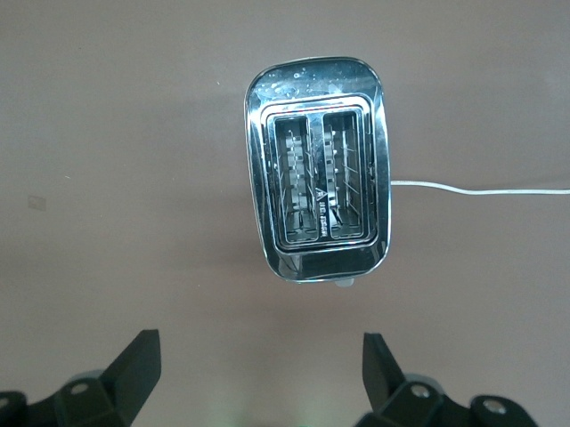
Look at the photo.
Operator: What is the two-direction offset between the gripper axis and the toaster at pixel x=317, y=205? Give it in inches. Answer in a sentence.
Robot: Aligning the claw with the toaster at pixel x=317, y=205 in the tool frame takes 1.8 in right and 1.8 in up.
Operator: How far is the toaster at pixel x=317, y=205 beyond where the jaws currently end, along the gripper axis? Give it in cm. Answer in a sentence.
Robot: The approach-axis offset between the TCP and the toaster at pixel x=317, y=205 is 23.0 cm.
